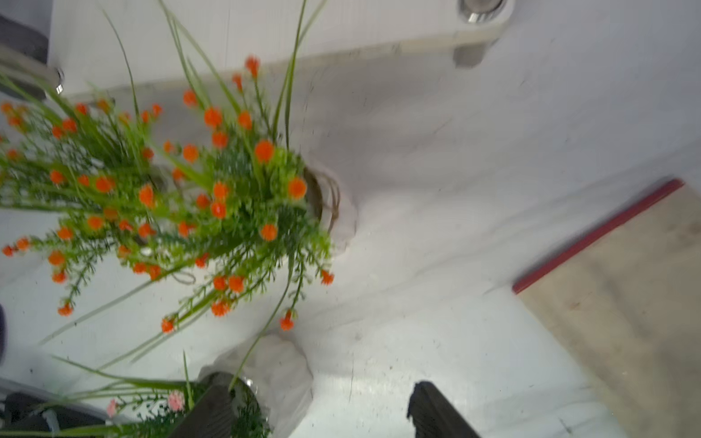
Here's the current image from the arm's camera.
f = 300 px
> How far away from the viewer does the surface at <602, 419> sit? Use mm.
242 mm
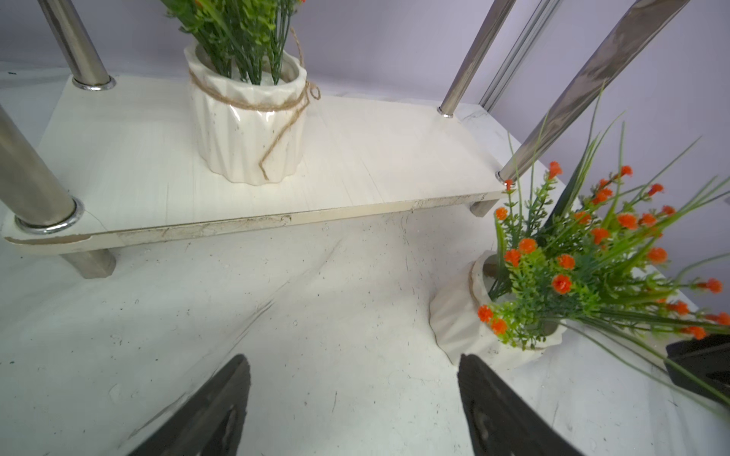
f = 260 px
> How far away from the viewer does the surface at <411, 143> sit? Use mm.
351 mm
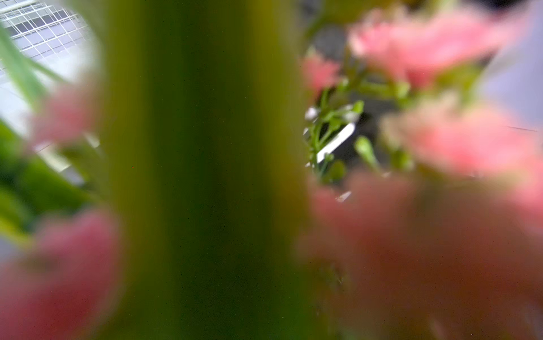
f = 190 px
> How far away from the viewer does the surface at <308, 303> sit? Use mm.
40 mm
